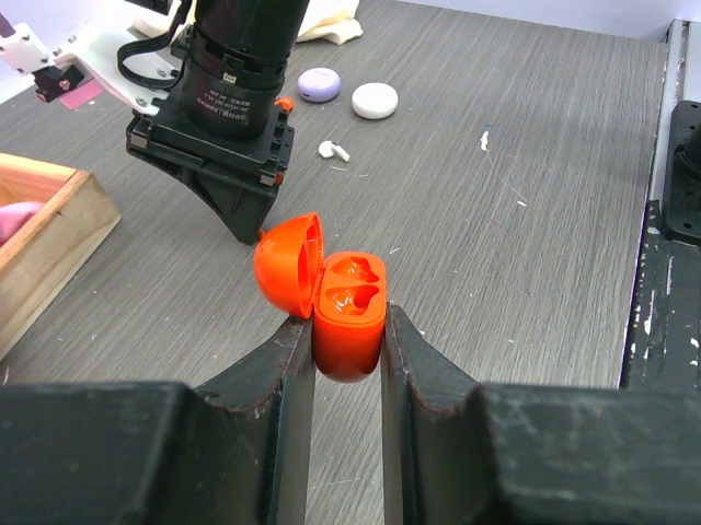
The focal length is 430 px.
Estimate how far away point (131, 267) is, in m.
0.351
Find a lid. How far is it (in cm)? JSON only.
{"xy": [287, 264], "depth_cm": 11.3}
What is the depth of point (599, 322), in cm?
30.0
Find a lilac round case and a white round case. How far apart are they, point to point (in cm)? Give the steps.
Lilac round case: pixel (319, 83), depth ~ 47.2 cm
White round case: pixel (375, 98), depth ~ 45.2 cm
Gap across the image ~ 6.5 cm
Depth gap = 47.2 - 45.2 = 2.0 cm
Total distance = sqrt(gap across the image**2 + depth gap**2) = sqrt(6.5**2 + 2.0**2) = 6.8 cm
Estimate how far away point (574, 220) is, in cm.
35.8
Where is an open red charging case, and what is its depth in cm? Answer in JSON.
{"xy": [348, 307], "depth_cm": 12.4}
